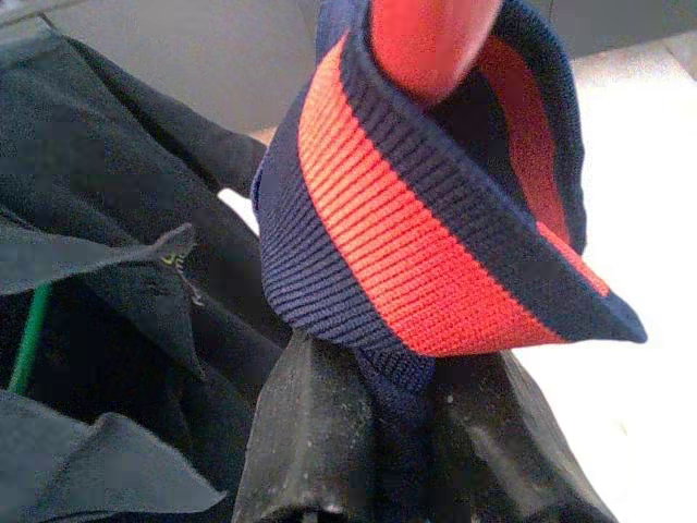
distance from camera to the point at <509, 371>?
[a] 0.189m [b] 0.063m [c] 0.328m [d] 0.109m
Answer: b
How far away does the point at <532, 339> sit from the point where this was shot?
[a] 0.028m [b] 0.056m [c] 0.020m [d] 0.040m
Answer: b
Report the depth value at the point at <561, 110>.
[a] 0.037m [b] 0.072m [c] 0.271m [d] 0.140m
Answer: b
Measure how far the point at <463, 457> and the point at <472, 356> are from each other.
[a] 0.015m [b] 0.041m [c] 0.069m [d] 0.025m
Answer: a
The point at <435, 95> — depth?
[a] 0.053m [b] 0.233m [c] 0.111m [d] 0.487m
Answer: a
